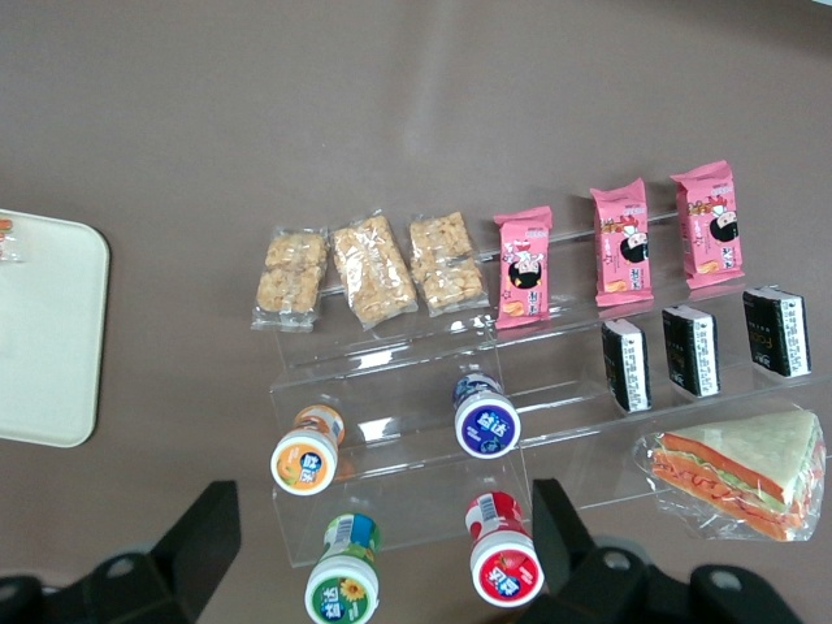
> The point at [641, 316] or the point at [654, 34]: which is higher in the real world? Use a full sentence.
The one that's higher is the point at [641, 316].
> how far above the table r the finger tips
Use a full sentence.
To bring its tips level with the table, the hand must descend 42.8 cm.
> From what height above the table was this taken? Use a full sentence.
The camera is 57.4 cm above the table.
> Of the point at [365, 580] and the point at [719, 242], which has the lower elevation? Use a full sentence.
The one that's lower is the point at [719, 242].
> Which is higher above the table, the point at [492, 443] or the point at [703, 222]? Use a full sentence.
The one that's higher is the point at [492, 443].
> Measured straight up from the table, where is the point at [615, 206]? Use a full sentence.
The point at [615, 206] is 6.6 cm above the table.
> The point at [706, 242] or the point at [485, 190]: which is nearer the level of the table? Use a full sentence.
The one that's lower is the point at [485, 190].
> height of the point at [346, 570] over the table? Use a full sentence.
The point at [346, 570] is 23.0 cm above the table.
